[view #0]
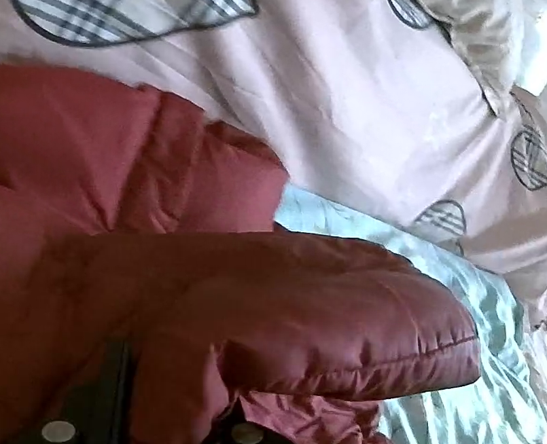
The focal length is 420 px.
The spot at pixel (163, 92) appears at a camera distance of 12 in.
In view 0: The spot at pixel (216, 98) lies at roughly 15 in from the camera.
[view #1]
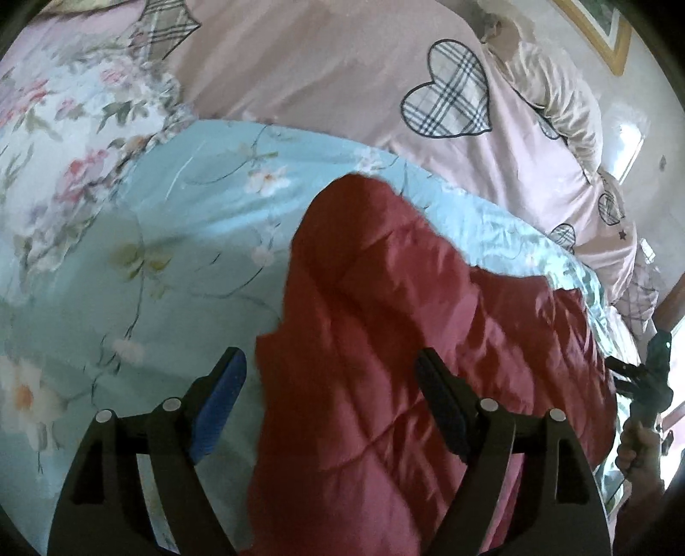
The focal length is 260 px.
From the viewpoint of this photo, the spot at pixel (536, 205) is 20 in away.
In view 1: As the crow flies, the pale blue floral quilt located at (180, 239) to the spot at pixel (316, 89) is 13 in.
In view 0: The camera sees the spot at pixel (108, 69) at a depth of 12 in.
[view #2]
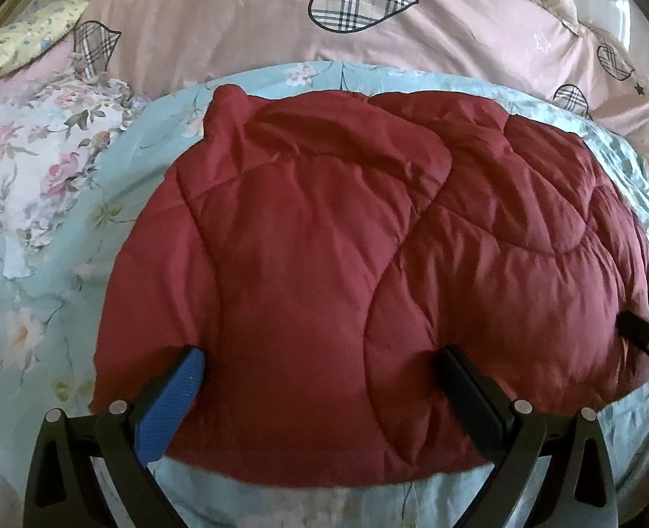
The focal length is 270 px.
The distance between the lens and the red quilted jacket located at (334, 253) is 4 in.
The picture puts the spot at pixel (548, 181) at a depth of 5 in.
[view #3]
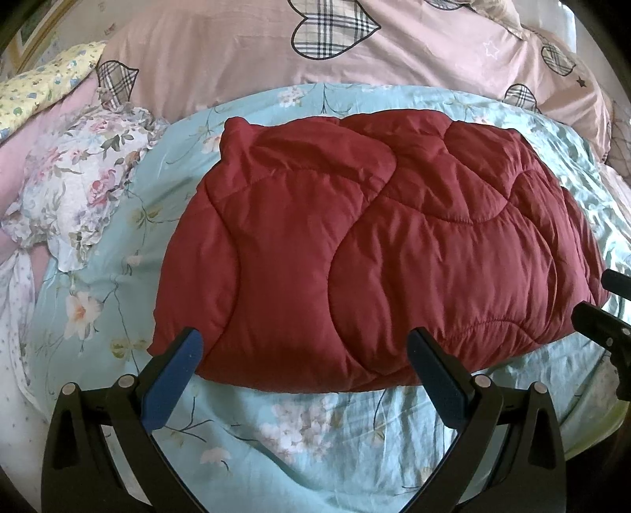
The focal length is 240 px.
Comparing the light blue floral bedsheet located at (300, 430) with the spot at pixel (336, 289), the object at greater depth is the light blue floral bedsheet located at (300, 430).
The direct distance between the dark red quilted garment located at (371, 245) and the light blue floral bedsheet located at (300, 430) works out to 7 in.
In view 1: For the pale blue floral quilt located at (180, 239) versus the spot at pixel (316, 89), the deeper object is the spot at pixel (316, 89).
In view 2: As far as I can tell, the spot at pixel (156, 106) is 16 in from the camera.
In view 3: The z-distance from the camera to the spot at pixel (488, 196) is 6 in.
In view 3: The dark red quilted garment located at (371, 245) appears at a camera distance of 6 in.
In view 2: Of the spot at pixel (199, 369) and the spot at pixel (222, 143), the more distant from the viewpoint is the spot at pixel (222, 143).
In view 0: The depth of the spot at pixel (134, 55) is 12 in.
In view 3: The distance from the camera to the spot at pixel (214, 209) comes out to 8 in.
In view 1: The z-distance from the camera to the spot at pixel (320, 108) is 15 in.
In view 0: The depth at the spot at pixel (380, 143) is 19 in.
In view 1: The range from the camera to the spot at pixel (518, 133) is 16 in.
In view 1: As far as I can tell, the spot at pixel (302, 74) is 13 in from the camera.
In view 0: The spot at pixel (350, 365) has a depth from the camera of 4 in.
